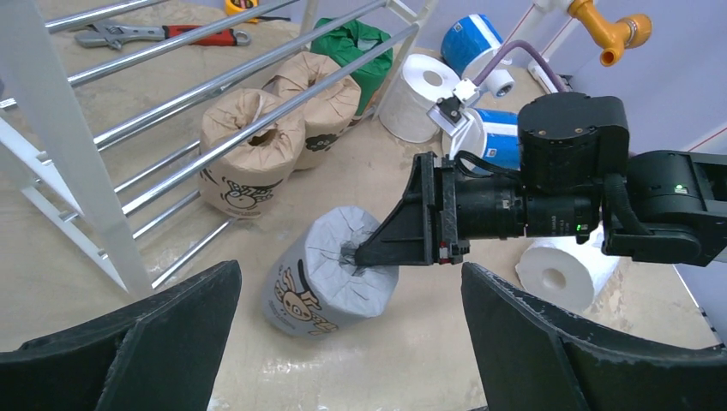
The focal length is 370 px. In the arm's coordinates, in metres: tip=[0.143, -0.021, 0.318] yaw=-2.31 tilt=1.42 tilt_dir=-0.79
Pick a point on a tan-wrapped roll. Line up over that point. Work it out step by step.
Tan-wrapped roll: at (243, 179)
Going straight down, the gripper lands at: (266, 377)
Error right in the image ≈ -0.059 m
Error up in the image ≈ 0.163 m
Image right, in the arm's axes = (cos(yaw), sin(yaw)) = (cos(-2.31), sin(-2.31)) = (-0.674, -0.739)
Image up, in the arm's axes = (-sin(yaw), cos(yaw)) = (0.739, -0.674)
Move = error right · image right + error up · image up = -0.059 · (-0.674, -0.739) + 0.163 · (0.739, -0.674) = (0.160, -0.066) m
New position = tip + move = (0.143, -0.021) + (0.160, -0.066) = (0.303, -0.087) m
Length of the move = √(0.160² + (-0.066)²) = 0.173 m
Already lined up (within 0.02 m)? 0.173 ≥ 0.02, so no
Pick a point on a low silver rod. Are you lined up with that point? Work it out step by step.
Low silver rod: at (289, 106)
Going straight down, the gripper lands at: (266, 377)
Error right in the image ≈ -0.030 m (measured in the arm's xy plane; from this camera angle, the point appears right of the landing spot)
Error up in the image ≈ 0.208 m
Image right, in the arm's axes = (cos(yaw), sin(yaw)) = (cos(-2.31), sin(-2.31)) = (-0.674, -0.739)
Image up, in the arm's axes = (-sin(yaw), cos(yaw)) = (0.739, -0.674)
Move = error right · image right + error up · image up = -0.030 · (-0.674, -0.739) + 0.208 · (0.739, -0.674) = (0.174, -0.118) m
New position = tip + move = (0.143, -0.021) + (0.174, -0.118) = (0.317, -0.139) m
Length of the move = √(0.174² + (-0.118)²) = 0.210 m
Lined up (within 0.02 m)? 0.210 ≥ 0.02, so no
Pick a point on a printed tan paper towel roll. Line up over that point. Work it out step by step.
Printed tan paper towel roll: at (324, 293)
Going straight down, the gripper lands at: (266, 377)
Error right in the image ≈ 0.028 m
Error up in the image ≈ 0.050 m
Image right, in the arm's axes = (cos(yaw), sin(yaw)) = (cos(-2.31), sin(-2.31)) = (-0.674, -0.739)
Image up, in the arm's axes = (-sin(yaw), cos(yaw)) = (0.739, -0.674)
Move = error right · image right + error up · image up = 0.028 · (-0.674, -0.739) + 0.050 · (0.739, -0.674) = (0.018, -0.054) m
New position = tip + move = (0.143, -0.021) + (0.018, -0.054) = (0.161, -0.075) m
Length of the move = √(0.018² + (-0.054)²) = 0.057 m
Already lined up (within 0.02 m)? 0.057 ≥ 0.02, so no
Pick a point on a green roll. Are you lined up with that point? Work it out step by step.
Green roll: at (344, 44)
Going straight down, the gripper lands at: (266, 377)
Error right in the image ≈ 0.028 m
Error up in the image ≈ 0.384 m
Image right, in the arm's axes = (cos(yaw), sin(yaw)) = (cos(-2.31), sin(-2.31)) = (-0.674, -0.739)
Image up, in the arm's axes = (-sin(yaw), cos(yaw)) = (0.739, -0.674)
Move = error right · image right + error up · image up = 0.028 · (-0.674, -0.739) + 0.384 · (0.739, -0.674) = (0.265, -0.280) m
New position = tip + move = (0.143, -0.021) + (0.265, -0.280) = (0.408, -0.301) m
Length of the move = √(0.265² + (-0.280)²) = 0.386 m
Lined up (within 0.02 m)? 0.386 ≥ 0.02, so no
